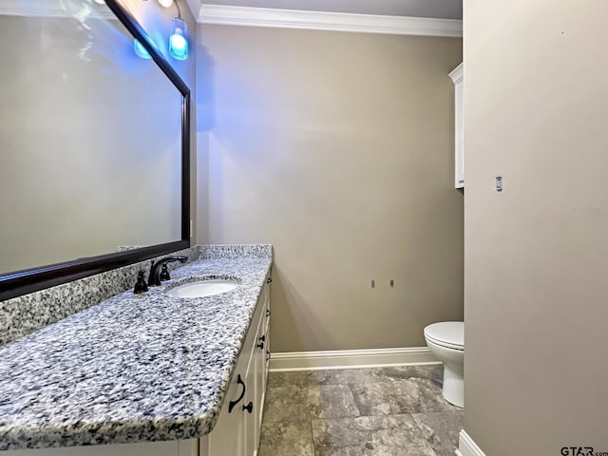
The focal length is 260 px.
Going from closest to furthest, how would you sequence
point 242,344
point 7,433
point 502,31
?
point 7,433 < point 242,344 < point 502,31

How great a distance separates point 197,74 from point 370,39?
136cm

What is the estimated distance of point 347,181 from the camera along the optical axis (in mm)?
2010

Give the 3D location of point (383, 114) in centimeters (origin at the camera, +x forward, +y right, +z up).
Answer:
(203, 63, 90)

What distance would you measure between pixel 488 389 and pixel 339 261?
1136mm

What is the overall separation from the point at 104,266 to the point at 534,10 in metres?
1.75

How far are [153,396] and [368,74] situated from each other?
90.5 inches

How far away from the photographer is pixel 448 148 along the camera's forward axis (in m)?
2.07

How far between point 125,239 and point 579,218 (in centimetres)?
161

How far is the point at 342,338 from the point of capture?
2016 mm

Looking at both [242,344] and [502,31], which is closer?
[242,344]

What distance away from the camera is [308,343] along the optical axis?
1998 mm

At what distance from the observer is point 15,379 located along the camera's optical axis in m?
0.45

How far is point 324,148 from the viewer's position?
1.99 meters

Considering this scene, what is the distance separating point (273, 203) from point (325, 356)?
1.26m

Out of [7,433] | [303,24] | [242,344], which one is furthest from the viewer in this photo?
[303,24]

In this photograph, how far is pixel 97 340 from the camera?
60cm

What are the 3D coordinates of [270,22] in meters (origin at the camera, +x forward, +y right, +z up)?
(1.93, -0.25, 1.55)

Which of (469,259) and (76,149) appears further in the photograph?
(469,259)

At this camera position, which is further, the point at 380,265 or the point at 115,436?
the point at 380,265

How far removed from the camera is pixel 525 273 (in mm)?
917

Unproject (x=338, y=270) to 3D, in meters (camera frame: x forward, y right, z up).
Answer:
(2.01, 0.27, -0.33)

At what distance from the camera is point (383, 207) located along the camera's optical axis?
6.68ft
